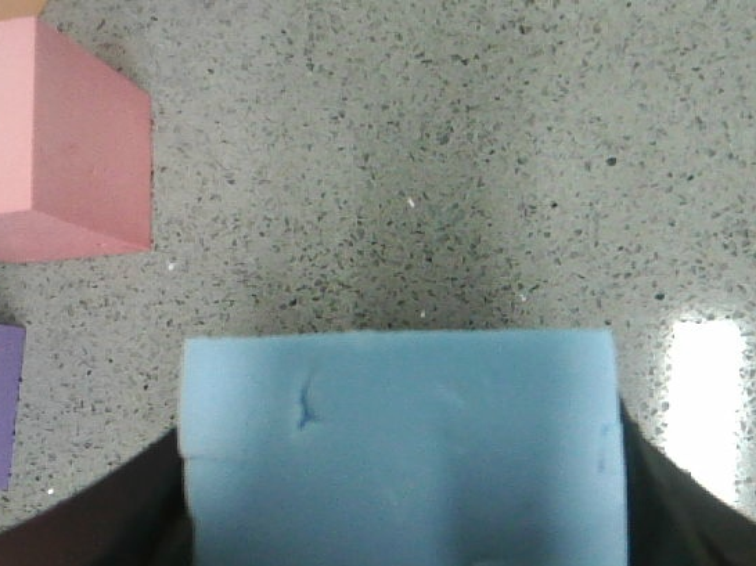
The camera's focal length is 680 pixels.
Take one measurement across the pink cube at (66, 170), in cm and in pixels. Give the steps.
True size: about 7.7 cm
Opposite edges: (66, 39), (66, 258)
Size in pixels = 258 - 39 = 219 px
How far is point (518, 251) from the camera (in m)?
0.23
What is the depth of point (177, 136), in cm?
25.8
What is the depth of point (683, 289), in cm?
21.5
